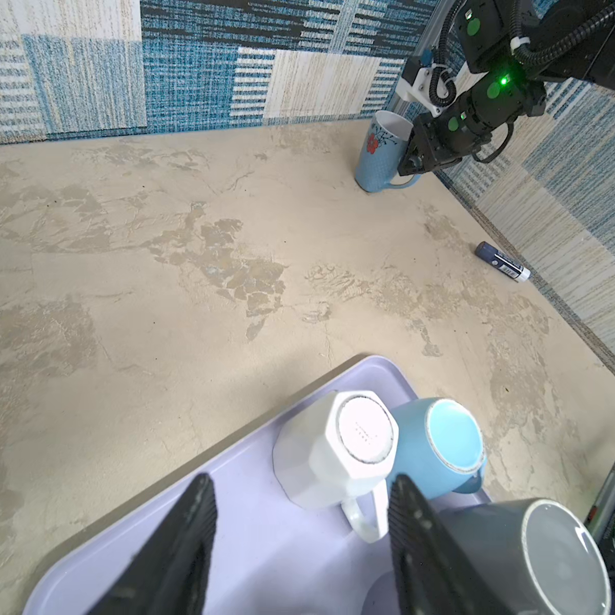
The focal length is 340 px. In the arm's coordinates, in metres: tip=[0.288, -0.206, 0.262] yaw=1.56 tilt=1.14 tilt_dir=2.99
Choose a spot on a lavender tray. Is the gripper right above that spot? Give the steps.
Lavender tray: pixel (292, 562)
Going straight down, the gripper lands at: (211, 554)
Gap right in the image ≈ 0.069 m
Gap up in the image ≈ -0.004 m
Image right, in the arm's axes = (cos(yaw), sin(yaw)) = (cos(1.56), sin(1.56)) = (0.011, 1.000)
Image up, in the arm's axes = (-sin(yaw), cos(yaw)) = (-1.000, 0.011)
Move = gap right * image right + gap up * image up = 0.069 * (0.011, 1.000) + (-0.004) * (-1.000, 0.011) = (0.005, 0.069) m
Goal = tip + move = (0.288, -0.206) + (0.005, 0.069) = (0.293, -0.137) m
Distance to move = sqrt(0.005^2 + 0.069^2) = 0.069 m
Lined up (within 0.02 m)? 0.069 >= 0.02, so no
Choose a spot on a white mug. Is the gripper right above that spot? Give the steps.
White mug: pixel (337, 441)
Going straight down, the gripper lands at: (211, 554)
Gap right in the image ≈ 0.067 m
Gap up in the image ≈ 0.058 m
Image right, in the arm's axes = (cos(yaw), sin(yaw)) = (cos(1.56), sin(1.56)) = (0.011, 1.000)
Image up, in the arm's axes = (-sin(yaw), cos(yaw)) = (-1.000, 0.011)
Move = gap right * image right + gap up * image up = 0.067 * (0.011, 1.000) + 0.058 * (-1.000, 0.011) = (-0.057, 0.068) m
Goal = tip + move = (0.288, -0.206) + (-0.057, 0.068) = (0.231, -0.138) m
Distance to move = sqrt((-0.057)^2 + 0.068^2) = 0.089 m
Lined up (within 0.02 m)? 0.089 >= 0.02, so no
